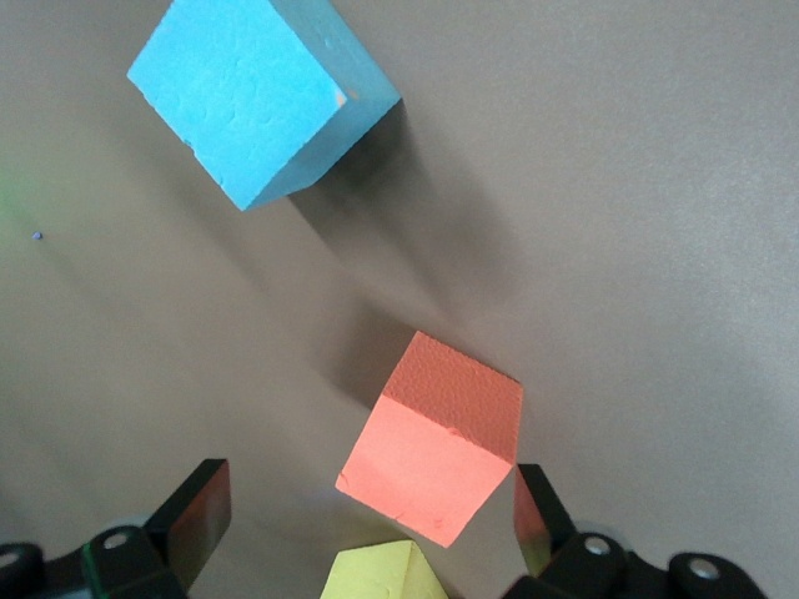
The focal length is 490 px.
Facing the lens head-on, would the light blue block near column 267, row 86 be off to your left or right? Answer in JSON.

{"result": "right"}

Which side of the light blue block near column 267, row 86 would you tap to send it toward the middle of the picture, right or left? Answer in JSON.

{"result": "left"}

